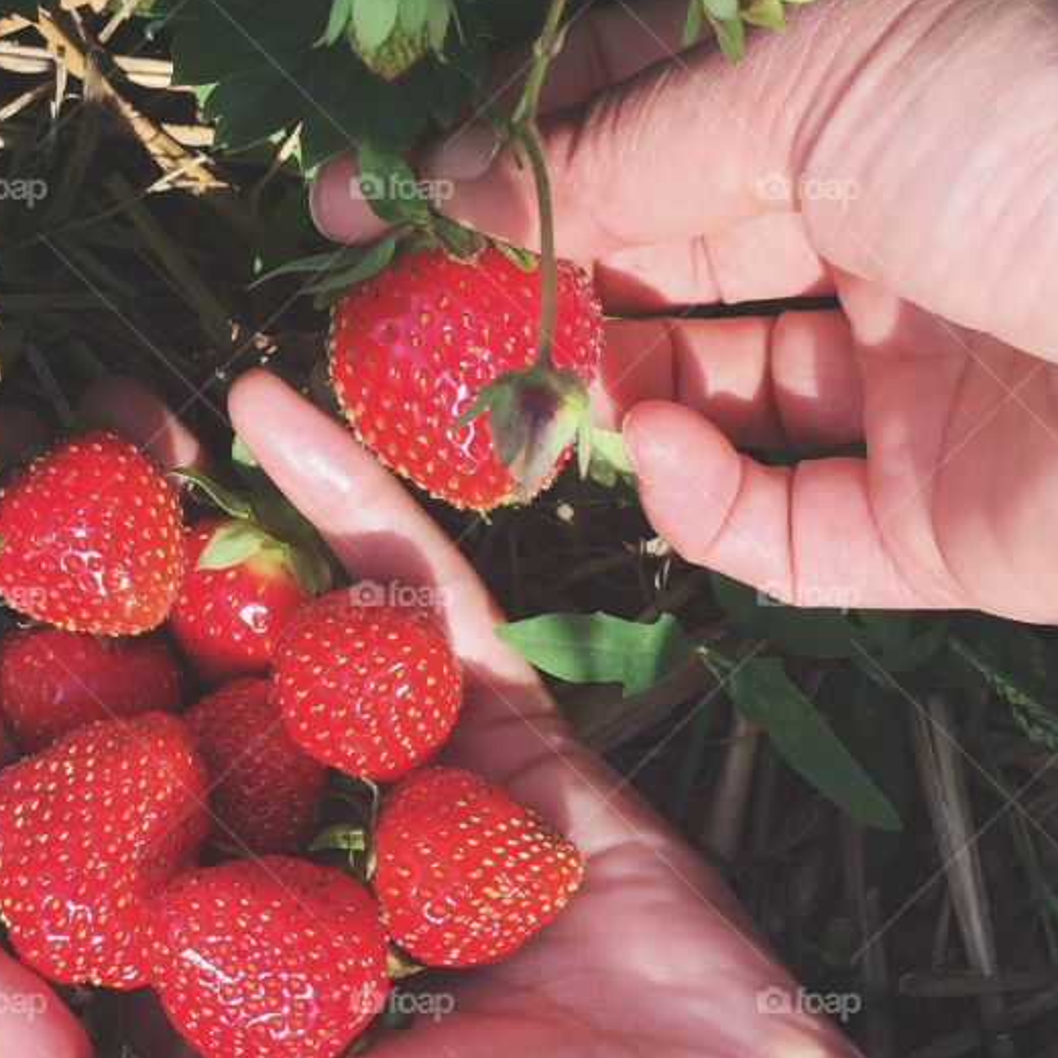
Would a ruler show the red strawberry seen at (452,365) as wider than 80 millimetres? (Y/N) N.
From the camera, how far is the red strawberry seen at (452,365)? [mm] 411 millimetres.
